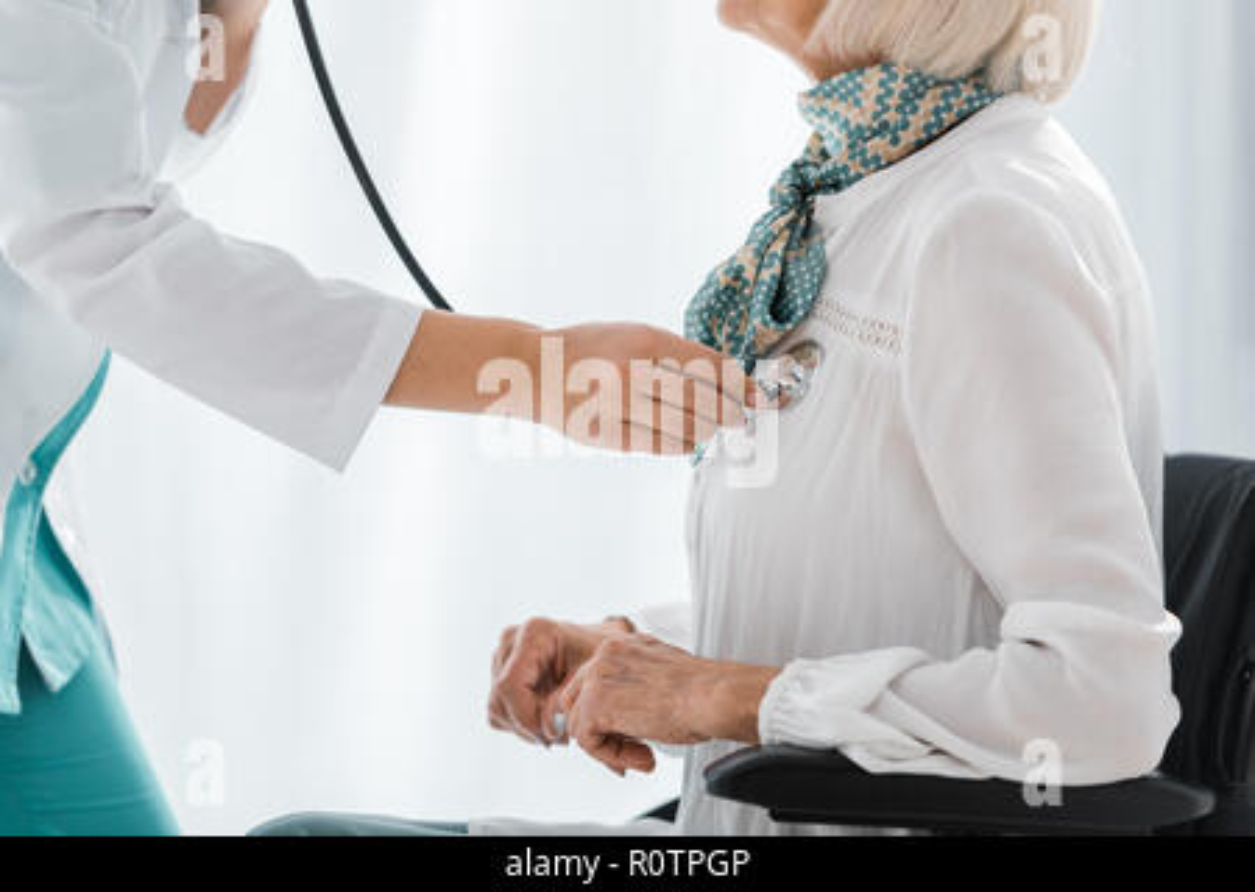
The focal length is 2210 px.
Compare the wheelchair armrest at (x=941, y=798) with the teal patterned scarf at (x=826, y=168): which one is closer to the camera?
The wheelchair armrest is the nearer one.
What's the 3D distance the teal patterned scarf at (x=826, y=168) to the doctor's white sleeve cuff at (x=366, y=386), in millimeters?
334mm or so.
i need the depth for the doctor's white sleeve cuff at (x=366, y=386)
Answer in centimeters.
Maybe 138.5cm.
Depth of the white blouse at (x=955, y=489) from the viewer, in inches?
I'd estimate 50.5in.
